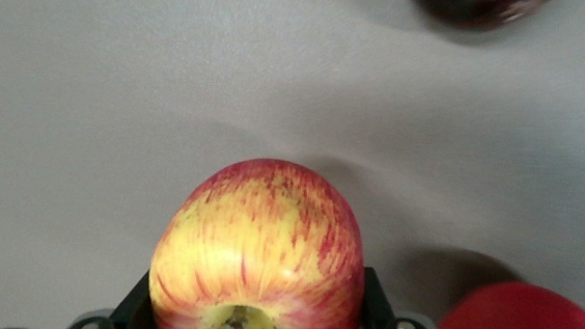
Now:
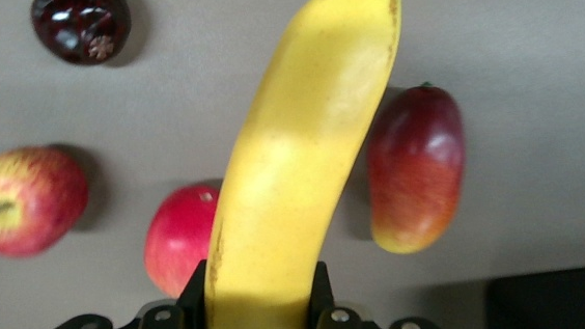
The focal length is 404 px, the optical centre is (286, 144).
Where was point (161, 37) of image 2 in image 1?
[560, 21]
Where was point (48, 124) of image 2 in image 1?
[311, 99]
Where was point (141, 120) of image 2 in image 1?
[462, 144]
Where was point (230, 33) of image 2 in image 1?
out of view
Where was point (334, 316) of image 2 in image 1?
on the gripper
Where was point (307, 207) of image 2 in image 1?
moved
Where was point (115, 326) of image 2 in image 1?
on the gripper
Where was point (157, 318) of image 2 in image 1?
on the gripper
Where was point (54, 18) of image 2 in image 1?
out of view
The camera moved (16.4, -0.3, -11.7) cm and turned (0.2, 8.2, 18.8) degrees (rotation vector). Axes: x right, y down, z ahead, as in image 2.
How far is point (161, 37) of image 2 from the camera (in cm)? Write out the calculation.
In image 1: (560, 21)
Lens distortion: small
With the camera's turn undone = (560, 21) rotated by (-0.2, -8.2, -18.8) degrees = (435, -35)
Shift in x = 435 - 161 = 274 px
Pixels from centre = 435 - 286 = 149 px
Depth = (focal length * move right - pixels from centre * move ahead) / shift = (404 * 16.4 - 149 * (-11.7)) / 274 = (6625.6 - (-1743.3)) / 274 = 8368.9 / 274 = 30.5 cm
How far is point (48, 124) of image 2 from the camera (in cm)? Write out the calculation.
In image 1: (311, 99)
Lens distortion: small
With the camera's turn undone = (311, 99) rotated by (-0.2, -8.2, -18.8) degrees = (238, 104)
Shift in x = 238 - 48 = 190 px
Pixels from centre = 238 - 286 = -48 px
Depth = (focal length * move right - pixels from centre * move ahead) / shift = (404 * 16.4 - (-48) * (-11.7)) / 190 = (6625.6 - 561.6) / 190 = 6064 / 190 = 31.9 cm
